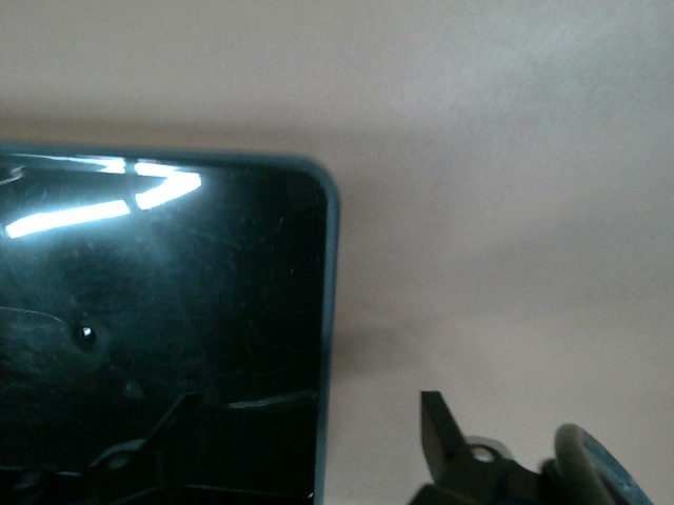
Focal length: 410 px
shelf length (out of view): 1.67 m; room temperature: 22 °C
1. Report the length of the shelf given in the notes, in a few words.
1.67 m
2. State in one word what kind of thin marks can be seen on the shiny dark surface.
Scratches
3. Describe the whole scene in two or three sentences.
A dark, glossy, flat object with a rounded corner fills the left side of the view, with bright lights reflected in its surface. It rests on a plain, pale beige-grey surface. Part of a black mechanical gripper shows at the lower right.
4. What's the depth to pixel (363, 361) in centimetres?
25.4 centimetres
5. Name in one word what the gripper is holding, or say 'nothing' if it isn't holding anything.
Nothing
